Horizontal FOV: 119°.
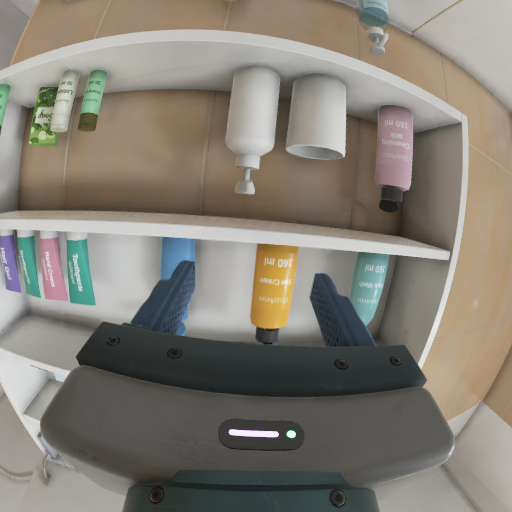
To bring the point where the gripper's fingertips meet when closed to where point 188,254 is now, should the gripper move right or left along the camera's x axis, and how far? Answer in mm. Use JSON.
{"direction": "left", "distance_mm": 96}

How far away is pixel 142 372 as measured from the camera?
57mm

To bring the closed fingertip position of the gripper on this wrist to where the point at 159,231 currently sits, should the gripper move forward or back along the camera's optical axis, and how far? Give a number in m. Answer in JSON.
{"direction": "forward", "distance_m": 0.072}

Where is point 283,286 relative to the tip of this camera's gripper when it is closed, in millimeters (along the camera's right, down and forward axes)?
(37, 24, 157)

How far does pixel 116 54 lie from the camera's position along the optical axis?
0.629 feet

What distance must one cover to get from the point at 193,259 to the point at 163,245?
0.05 meters

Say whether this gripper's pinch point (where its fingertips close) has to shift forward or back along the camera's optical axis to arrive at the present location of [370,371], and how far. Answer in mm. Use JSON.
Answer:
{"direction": "back", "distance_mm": 98}

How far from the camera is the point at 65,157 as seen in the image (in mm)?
311

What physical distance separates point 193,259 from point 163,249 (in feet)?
0.15

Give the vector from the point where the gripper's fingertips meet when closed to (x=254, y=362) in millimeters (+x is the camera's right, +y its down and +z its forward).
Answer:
(1, 15, -96)

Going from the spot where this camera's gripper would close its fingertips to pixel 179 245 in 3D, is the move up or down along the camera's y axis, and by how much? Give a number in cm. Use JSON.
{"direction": "up", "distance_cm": 3.1}

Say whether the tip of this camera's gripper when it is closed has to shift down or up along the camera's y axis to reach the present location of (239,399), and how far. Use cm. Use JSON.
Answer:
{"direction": "down", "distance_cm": 1.9}

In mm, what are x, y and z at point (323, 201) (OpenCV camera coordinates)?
(111, -89, 389)

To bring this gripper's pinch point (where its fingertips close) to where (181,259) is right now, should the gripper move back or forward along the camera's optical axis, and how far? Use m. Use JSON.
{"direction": "forward", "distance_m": 0.180}

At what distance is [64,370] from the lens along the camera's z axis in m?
0.26

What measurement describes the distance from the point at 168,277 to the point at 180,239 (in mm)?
60

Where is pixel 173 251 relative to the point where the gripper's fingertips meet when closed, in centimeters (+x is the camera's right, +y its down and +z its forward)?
(-11.6, -2.3, 17.5)

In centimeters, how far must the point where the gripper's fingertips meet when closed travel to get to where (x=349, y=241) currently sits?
15.0

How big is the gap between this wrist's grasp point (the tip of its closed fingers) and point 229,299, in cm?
24.7

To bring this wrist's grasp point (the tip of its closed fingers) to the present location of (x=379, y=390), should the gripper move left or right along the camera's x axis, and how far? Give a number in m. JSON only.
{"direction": "right", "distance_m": 0.038}
